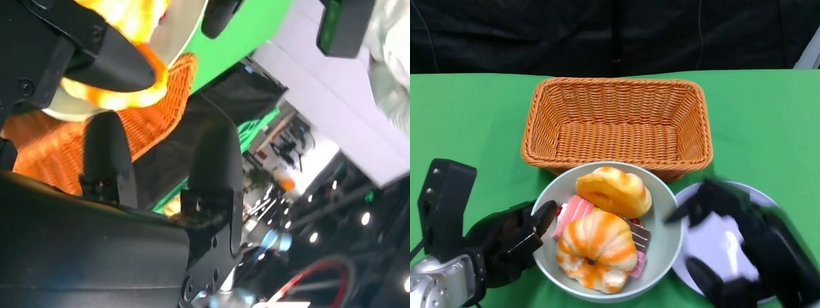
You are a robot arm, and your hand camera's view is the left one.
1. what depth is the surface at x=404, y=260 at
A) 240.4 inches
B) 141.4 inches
B
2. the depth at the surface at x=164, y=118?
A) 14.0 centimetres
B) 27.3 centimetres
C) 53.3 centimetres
C
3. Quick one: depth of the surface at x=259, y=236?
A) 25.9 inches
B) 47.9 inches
B
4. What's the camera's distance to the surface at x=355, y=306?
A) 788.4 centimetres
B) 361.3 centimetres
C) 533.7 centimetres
B
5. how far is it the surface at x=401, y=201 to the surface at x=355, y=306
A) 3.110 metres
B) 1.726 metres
B
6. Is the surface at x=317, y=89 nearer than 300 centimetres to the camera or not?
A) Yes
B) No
A
